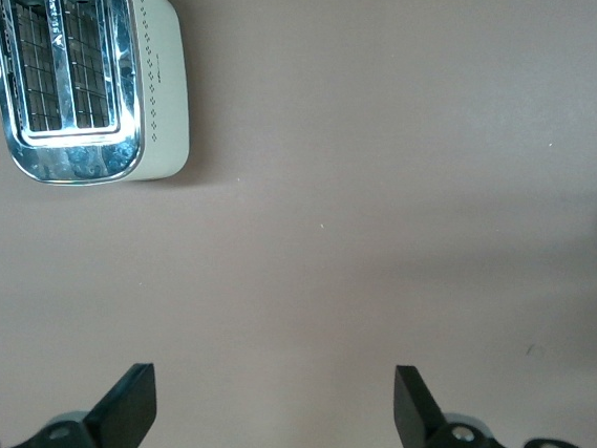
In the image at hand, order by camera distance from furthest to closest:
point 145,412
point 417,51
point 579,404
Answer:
point 579,404
point 417,51
point 145,412

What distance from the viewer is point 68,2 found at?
0.43 m

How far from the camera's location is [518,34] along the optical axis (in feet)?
1.81

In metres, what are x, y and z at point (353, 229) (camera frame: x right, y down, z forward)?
(0.080, 0.008, 0.598)

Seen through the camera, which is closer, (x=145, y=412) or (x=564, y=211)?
(x=145, y=412)

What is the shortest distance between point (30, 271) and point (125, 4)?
44.2 cm

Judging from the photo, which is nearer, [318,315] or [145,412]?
[145,412]

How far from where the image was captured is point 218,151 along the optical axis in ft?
1.95

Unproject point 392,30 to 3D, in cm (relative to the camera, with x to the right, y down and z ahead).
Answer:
(12.9, -26.3, 55.9)

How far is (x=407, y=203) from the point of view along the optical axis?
588 millimetres

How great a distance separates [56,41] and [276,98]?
0.27 m

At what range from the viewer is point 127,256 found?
2.038ft

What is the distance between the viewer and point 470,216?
586mm

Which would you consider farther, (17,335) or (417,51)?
(17,335)

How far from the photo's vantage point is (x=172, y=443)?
2.163 ft

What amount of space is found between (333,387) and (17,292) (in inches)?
20.58

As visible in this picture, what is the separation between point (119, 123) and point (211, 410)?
466mm

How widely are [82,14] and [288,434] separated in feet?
2.10

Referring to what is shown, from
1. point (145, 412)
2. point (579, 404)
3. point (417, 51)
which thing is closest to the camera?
point (145, 412)

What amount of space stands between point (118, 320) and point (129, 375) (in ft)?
1.83

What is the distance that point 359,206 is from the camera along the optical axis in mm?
593

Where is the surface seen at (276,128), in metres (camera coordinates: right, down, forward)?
(-0.031, -0.136, 0.585)

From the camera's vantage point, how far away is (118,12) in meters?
0.41
